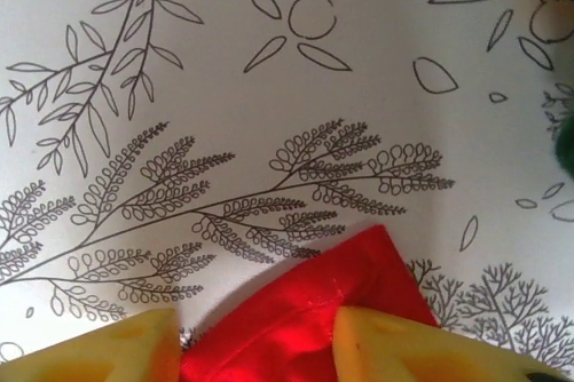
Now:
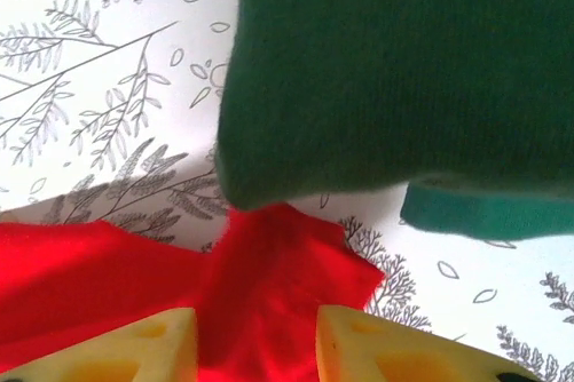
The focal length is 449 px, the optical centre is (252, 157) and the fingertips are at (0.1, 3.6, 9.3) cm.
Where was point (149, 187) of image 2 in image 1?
[156, 208]
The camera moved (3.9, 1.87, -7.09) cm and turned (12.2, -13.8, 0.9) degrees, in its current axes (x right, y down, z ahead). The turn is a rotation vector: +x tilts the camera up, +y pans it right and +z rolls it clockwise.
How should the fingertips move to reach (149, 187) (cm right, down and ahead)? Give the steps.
Same point in image 1: (156, 208)
Lens distortion: small
Without the rotation = (156, 208) rotated by (-12.2, 13.8, -0.9) degrees = (266, 308)
Disparity in y = 308 - 187 = 121 px
Pixels from centre = 308 - 157 = 151 px
Depth = (focal length * move down - pixels from centre * move ahead) / disparity = (449 * 1.87 - 151 * (-7.09)) / 121 = (839.63 - (-1070.59)) / 121 = 1910.22 / 121 = 15.8 cm
Right of the camera = (x - centre x) * depth / focal length = (149 - 252) * 15.8 / 449 = -3.6 cm
Down from the camera = (y - centre y) * depth / focal length = (187 - 157) * 15.8 / 449 = 1.1 cm
From the fingertips = (right, down, depth) - fingertips = (-3.6, 1.1, 15.8) - (0.1, 3.6, 9.3) = (-3.7, -2.5, 6.5) cm
If I closed now, would that point be between the fingertips? no
